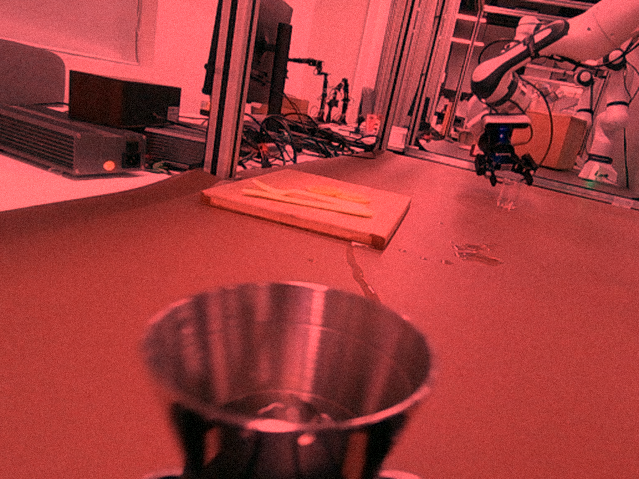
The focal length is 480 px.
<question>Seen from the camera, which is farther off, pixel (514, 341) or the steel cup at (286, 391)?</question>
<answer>Pixel (514, 341)</answer>
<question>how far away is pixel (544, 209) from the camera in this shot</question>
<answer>117.4 cm</answer>
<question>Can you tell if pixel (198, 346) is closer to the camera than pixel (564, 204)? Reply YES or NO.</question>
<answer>YES</answer>
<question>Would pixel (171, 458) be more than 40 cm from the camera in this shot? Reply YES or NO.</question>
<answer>NO</answer>
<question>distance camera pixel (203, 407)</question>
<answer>7.7 cm</answer>
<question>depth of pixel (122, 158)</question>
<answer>67.6 cm</answer>
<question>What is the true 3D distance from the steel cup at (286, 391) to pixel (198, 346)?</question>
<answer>2.7 cm</answer>
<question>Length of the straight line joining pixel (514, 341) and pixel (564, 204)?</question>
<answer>114.2 cm</answer>
